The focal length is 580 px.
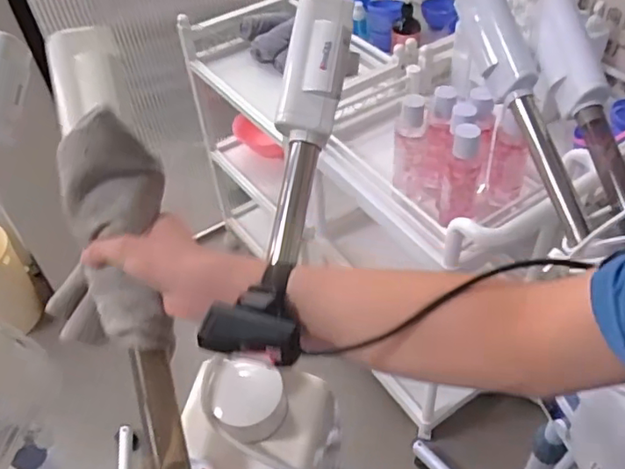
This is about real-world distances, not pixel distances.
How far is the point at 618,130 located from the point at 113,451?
1.193 meters

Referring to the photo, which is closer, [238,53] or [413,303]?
[413,303]

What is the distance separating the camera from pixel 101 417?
1111 millimetres

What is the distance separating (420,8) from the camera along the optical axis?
63.90 inches

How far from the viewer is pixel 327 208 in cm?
149.8

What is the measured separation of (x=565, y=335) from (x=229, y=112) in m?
1.398

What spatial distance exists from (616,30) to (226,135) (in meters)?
1.033

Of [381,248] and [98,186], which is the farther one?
[381,248]

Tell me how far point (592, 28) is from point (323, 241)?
2.545ft

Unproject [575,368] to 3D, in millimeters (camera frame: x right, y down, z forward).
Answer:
(166, 85, 356)

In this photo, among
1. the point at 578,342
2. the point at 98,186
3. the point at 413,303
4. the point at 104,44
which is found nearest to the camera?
the point at 578,342

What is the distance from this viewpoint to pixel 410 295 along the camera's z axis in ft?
1.331

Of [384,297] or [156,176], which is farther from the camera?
[156,176]

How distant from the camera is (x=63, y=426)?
106.5 cm

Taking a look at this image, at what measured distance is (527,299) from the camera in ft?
1.201

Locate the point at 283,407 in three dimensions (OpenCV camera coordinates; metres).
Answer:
(-0.026, 0.162, 0.542)

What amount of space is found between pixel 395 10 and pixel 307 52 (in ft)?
3.237

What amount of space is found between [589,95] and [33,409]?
866 mm

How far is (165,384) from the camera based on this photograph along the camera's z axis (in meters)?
0.507

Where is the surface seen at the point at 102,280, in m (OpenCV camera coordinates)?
(-0.180, 0.040, 0.505)

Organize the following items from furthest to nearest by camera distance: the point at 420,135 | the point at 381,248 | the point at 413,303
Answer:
the point at 381,248
the point at 420,135
the point at 413,303

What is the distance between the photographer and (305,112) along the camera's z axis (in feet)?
1.956

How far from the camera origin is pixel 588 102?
2.145 feet
